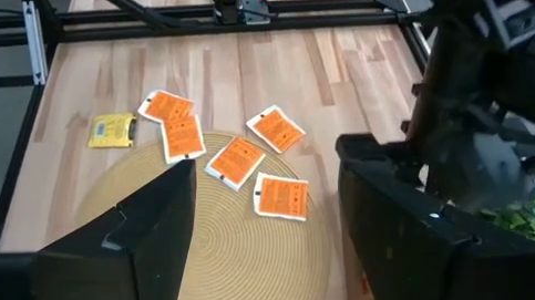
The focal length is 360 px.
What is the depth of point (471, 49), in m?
0.262
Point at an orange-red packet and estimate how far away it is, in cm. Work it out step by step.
Pixel: (232, 167)
Opposite edges: (220, 179), (251, 142)
Apparent size = sqrt((251 - 220)^2 + (179 - 142)^2) = 48 px
Real size: about 8.0 cm
Depth = focal length * real size / apparent size = 360 * 8.0 / 48 = 60.0 cm
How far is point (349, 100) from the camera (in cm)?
65.8
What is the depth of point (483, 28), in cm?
24.0
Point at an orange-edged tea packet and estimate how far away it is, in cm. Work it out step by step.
Pixel: (270, 124)
Opposite edges: (259, 113), (293, 144)
Apparent size = sqrt((293 - 259)^2 + (144 - 113)^2) = 46 px
Real size: about 8.3 cm
Depth = focal length * real size / apparent size = 360 * 8.3 / 46 = 65.0 cm
